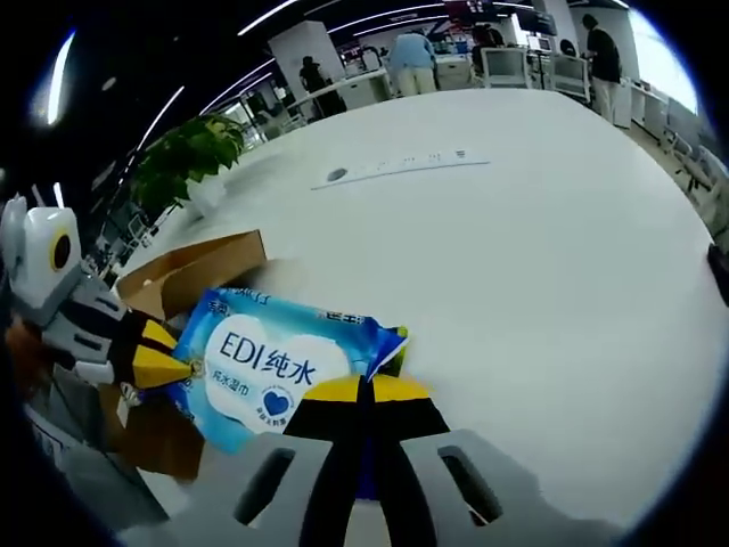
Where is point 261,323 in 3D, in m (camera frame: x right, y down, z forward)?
(-0.071, 0.036, 0.150)

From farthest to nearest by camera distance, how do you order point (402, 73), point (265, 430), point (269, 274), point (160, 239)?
point (402, 73) → point (160, 239) → point (269, 274) → point (265, 430)

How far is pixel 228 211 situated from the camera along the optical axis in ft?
1.68

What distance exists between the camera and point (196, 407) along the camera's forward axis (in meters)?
0.12

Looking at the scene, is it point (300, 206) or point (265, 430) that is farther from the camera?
point (300, 206)

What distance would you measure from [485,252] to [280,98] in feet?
19.39

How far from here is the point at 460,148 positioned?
33.2 cm

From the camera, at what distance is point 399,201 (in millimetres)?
288

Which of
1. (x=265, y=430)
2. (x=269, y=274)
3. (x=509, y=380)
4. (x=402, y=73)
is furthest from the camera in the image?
(x=402, y=73)

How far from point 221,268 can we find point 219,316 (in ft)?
0.24

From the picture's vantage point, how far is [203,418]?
0.11 m

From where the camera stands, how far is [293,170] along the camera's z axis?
0.51 m

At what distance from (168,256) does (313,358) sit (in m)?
0.46

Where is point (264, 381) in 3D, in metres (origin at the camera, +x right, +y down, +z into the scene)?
(-0.060, 0.067, 0.124)

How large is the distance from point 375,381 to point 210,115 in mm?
710

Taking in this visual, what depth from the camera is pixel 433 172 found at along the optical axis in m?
0.31

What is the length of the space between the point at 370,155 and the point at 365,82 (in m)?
2.66

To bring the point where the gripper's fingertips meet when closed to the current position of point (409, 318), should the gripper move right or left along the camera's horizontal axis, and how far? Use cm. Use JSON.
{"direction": "right", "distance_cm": 2.4}

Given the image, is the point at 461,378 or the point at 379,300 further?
the point at 379,300

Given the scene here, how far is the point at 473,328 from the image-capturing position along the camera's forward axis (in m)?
0.16

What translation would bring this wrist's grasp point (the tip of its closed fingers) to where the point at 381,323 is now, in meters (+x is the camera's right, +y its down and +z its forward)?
(0.001, -0.012, 0.064)

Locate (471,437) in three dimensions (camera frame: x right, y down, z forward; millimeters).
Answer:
(31, 49, 53)

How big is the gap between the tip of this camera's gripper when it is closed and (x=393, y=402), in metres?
0.05

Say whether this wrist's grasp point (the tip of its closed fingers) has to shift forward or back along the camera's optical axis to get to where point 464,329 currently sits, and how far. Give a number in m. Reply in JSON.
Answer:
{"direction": "forward", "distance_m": 0.036}

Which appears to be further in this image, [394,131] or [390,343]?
[394,131]

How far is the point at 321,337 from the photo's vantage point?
5.42 inches

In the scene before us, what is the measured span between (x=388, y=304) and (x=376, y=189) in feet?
0.61
